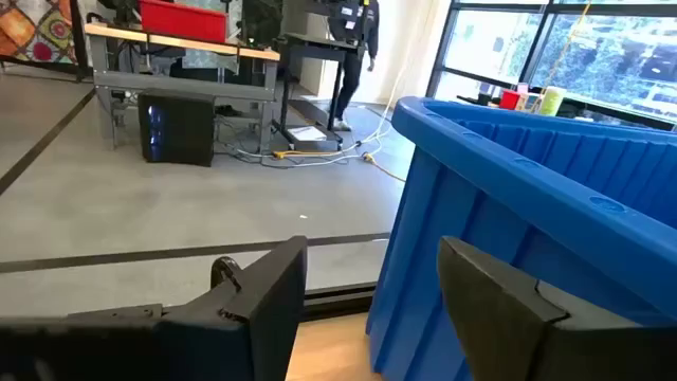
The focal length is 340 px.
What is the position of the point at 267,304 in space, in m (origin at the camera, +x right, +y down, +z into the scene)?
(-0.015, 0.022, 0.067)

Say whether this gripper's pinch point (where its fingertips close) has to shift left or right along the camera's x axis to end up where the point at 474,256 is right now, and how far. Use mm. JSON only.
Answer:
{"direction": "right", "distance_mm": 24}

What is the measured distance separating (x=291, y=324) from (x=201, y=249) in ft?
5.87

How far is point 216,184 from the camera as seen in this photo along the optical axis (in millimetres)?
2337

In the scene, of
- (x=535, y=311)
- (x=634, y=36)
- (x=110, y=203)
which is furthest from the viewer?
(x=634, y=36)

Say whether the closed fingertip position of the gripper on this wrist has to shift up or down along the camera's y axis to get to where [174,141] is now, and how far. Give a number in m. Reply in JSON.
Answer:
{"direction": "up", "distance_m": 0.398}

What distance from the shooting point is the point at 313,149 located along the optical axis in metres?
3.27

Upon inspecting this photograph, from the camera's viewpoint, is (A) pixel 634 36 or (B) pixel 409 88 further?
(B) pixel 409 88

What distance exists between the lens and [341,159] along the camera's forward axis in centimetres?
325.1

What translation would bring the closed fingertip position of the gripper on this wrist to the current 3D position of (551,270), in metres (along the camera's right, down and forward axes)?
(0.073, 0.011, 0.025)

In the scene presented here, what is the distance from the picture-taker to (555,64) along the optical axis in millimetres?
3556

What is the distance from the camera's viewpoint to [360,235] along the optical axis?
212.1 cm

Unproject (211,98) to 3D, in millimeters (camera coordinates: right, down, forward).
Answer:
(-942, -686, 2459)

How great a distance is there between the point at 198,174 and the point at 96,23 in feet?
3.83

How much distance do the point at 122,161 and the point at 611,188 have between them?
107.65 inches

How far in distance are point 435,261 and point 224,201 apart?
210.6 cm

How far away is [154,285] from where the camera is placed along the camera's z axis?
1442 mm

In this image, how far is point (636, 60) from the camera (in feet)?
9.74

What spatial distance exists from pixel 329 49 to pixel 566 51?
2466 millimetres

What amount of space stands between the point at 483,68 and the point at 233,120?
10.718ft

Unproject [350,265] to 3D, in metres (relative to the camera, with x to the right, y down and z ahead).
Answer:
(0.048, 0.380, 1.838)

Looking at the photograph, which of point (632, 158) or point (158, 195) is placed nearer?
point (632, 158)

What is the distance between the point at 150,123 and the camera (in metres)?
2.35

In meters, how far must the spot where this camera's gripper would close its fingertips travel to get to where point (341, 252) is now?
1.84

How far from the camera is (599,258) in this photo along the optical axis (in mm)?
108

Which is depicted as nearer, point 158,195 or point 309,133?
point 158,195

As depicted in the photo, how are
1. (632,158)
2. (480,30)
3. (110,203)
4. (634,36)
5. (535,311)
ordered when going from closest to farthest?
1. (535,311)
2. (632,158)
3. (110,203)
4. (634,36)
5. (480,30)
